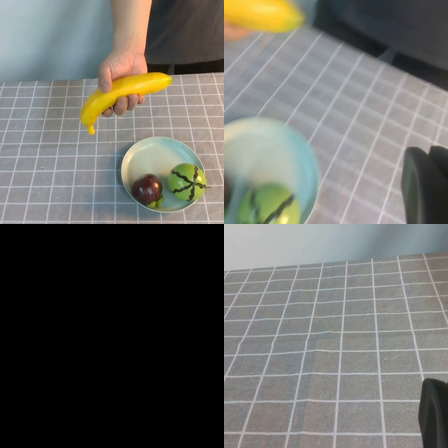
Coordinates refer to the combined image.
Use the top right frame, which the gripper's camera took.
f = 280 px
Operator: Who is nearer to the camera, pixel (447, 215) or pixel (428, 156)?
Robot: Pixel (447, 215).
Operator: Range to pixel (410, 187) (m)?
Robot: 0.114 meters.
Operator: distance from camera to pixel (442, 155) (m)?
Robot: 0.109 meters.
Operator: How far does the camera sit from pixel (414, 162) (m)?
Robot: 0.110 meters.
